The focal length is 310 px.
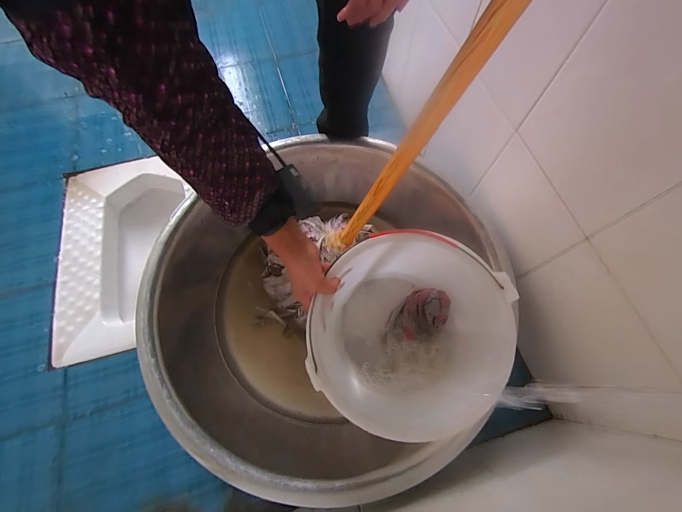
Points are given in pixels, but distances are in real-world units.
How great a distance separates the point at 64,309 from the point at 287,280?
1.696 feet

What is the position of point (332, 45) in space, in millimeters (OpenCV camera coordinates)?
(-13, -344, 504)

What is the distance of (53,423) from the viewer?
605 millimetres

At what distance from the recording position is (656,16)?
0.288 metres

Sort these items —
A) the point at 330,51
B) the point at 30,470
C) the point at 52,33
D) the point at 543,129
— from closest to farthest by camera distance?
the point at 52,33, the point at 543,129, the point at 330,51, the point at 30,470

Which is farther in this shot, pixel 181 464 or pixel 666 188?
pixel 181 464

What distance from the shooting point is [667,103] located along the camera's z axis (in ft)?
0.968

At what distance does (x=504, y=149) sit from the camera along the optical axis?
1.693 feet

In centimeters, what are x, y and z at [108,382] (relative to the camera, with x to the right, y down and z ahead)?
(-48.3, 26.3, 63.9)

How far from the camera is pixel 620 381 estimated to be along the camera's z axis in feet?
1.381

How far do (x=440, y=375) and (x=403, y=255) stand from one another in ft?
0.711

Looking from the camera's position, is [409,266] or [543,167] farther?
[409,266]

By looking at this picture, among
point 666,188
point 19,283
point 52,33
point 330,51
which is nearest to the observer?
point 52,33

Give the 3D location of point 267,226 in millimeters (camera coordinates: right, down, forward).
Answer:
(-94, -38, 392)

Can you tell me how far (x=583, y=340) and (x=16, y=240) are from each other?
1.181 metres

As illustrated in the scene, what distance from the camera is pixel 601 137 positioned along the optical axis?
1.193 ft

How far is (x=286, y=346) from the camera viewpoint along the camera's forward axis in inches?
25.30

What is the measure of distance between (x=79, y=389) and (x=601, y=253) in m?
0.940

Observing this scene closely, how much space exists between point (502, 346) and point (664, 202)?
247 mm

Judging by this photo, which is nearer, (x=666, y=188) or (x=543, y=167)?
(x=666, y=188)

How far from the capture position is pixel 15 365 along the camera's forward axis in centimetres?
63.8

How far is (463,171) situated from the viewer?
2.001 ft

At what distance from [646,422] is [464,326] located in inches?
9.68
